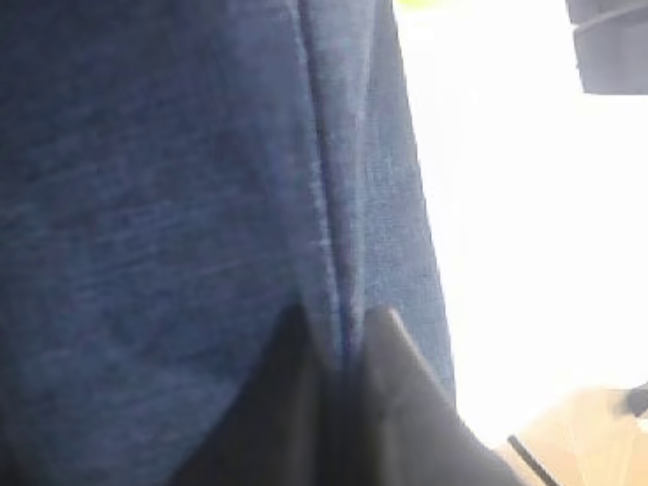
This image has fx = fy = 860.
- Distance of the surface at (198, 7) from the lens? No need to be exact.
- 10 cm
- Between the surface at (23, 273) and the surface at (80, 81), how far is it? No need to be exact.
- 3 cm
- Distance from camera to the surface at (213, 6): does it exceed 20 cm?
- no
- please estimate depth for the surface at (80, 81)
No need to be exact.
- 10 cm
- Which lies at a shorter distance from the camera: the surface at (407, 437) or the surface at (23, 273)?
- the surface at (407, 437)
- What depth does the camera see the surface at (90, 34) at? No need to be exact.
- 10 cm
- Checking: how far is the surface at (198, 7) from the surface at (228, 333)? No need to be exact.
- 4 cm
